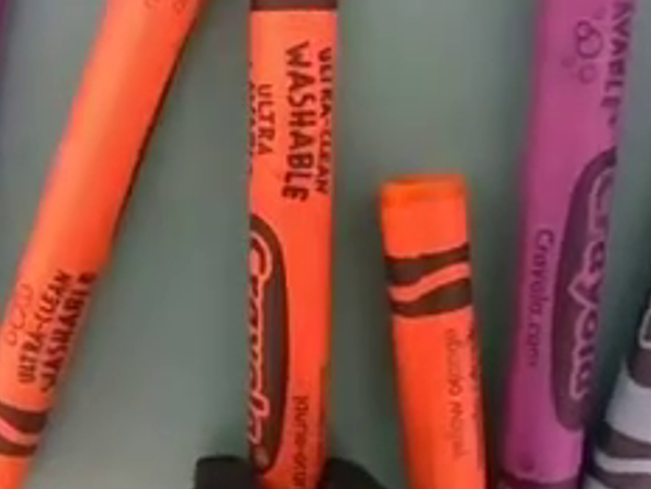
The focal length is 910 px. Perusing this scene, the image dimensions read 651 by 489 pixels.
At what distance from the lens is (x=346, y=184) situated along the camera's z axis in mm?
92

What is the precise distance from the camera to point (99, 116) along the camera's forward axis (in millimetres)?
83

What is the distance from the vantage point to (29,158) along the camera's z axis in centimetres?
8.9

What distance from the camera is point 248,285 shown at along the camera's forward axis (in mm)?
93

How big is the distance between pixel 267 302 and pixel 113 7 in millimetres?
30

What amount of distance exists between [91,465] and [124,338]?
0.050 ft

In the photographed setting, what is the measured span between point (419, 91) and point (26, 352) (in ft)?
0.150

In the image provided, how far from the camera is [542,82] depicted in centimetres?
8.6

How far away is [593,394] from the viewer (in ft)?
0.315

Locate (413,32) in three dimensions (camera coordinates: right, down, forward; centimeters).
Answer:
(0.8, -1.9, 8.8)

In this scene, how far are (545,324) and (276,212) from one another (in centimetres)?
2.8

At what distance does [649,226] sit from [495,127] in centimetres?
1.9

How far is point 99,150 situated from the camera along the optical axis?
8.4 cm

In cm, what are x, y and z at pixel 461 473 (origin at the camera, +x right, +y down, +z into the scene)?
(1.3, 2.2, 9.0)

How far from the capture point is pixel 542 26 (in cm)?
8.6

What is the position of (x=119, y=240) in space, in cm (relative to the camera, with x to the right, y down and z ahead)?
(-2.1, 0.0, 9.1)

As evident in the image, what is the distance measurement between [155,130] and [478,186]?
0.105 ft

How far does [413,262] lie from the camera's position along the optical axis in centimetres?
8.6
